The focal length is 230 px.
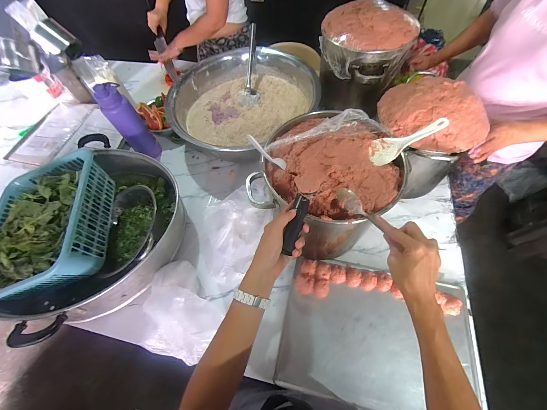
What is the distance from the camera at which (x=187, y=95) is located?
90.6 cm

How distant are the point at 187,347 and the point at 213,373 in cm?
22.7

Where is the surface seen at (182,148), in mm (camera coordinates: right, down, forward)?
(-367, -227, 931)

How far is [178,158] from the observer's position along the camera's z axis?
0.911 metres

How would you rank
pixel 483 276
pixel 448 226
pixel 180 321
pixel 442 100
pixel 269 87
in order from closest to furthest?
pixel 180 321 → pixel 442 100 → pixel 448 226 → pixel 269 87 → pixel 483 276

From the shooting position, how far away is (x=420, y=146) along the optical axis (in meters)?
0.575

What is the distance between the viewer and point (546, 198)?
49.75 inches

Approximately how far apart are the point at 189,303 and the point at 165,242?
0.197m

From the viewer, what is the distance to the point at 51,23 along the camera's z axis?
1.052 metres

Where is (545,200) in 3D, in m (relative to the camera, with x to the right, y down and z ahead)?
(1.492, -0.024, 1.272)

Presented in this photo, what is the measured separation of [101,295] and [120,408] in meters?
1.259

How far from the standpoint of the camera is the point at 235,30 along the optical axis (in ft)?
3.605

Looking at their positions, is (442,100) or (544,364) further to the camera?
(544,364)

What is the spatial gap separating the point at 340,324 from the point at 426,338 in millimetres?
327

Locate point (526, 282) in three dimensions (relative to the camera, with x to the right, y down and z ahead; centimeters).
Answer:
(133.2, 41.0, 122.4)

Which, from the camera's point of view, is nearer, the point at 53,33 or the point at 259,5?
the point at 53,33

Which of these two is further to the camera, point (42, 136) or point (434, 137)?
point (42, 136)

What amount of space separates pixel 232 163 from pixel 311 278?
52.1 cm

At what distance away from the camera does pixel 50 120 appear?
3.386 ft

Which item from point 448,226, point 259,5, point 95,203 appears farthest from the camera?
point 259,5

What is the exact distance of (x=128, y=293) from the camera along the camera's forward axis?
613mm

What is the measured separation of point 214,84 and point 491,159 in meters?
1.110

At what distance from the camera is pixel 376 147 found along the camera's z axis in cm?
51.4
